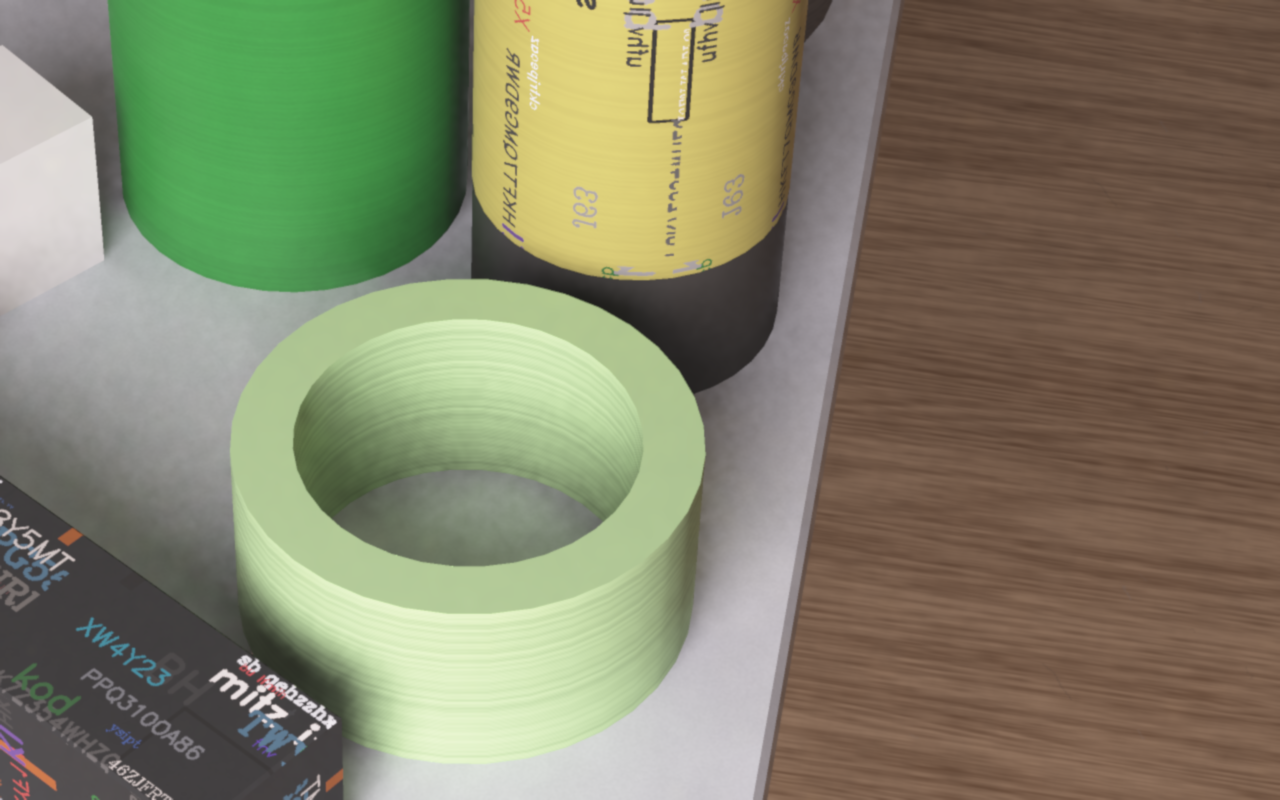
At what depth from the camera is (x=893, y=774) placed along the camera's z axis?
1.536 metres

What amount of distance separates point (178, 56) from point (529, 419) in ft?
0.390

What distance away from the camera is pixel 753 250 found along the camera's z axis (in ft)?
2.670

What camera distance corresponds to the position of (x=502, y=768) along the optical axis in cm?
74.7

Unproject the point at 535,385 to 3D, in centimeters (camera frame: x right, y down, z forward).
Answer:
(-2.4, -0.3, 78.9)

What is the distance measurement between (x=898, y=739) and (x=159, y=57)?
31.69 inches

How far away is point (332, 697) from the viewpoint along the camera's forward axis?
744 mm

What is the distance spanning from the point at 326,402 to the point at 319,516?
46 millimetres

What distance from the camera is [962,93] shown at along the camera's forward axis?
1882 millimetres

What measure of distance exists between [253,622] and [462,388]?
0.250 feet

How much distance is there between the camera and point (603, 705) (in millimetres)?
750

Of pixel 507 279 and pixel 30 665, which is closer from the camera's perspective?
pixel 30 665

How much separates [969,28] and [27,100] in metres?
1.150

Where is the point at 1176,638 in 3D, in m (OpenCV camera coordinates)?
(0.248, 0.110, 1.602)

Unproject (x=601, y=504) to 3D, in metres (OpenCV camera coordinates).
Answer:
(-0.009, 0.024, 0.798)

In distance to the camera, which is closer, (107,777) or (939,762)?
(107,777)

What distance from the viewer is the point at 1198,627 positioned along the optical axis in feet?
5.273

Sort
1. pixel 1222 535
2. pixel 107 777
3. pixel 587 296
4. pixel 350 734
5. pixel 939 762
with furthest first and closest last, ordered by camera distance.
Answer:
pixel 1222 535
pixel 939 762
pixel 587 296
pixel 350 734
pixel 107 777

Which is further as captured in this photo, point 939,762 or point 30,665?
point 939,762

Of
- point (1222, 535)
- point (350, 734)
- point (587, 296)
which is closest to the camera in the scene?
point (350, 734)

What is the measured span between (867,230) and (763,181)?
1.002 m

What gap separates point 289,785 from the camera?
0.702 m

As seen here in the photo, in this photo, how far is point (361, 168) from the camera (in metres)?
0.831
